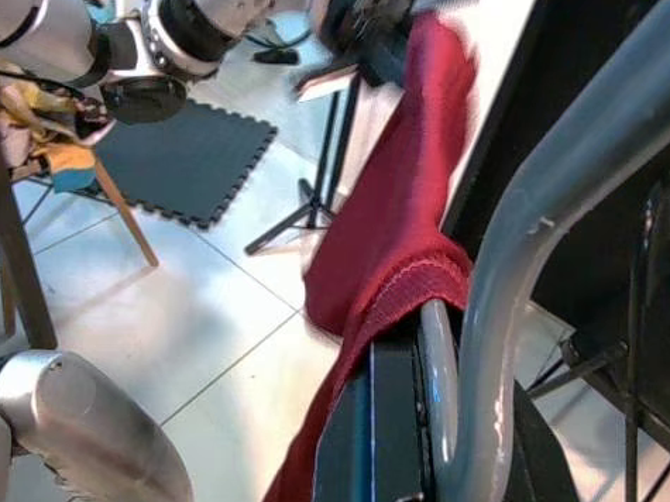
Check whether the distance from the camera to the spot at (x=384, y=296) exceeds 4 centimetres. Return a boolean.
true
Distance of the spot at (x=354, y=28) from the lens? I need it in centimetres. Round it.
about 33 centimetres
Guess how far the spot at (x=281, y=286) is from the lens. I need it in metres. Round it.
about 1.36 metres
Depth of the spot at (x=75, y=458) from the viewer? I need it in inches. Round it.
about 21 inches
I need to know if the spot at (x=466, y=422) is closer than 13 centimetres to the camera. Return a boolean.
true
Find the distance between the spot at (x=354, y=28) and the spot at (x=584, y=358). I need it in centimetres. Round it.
about 78 centimetres
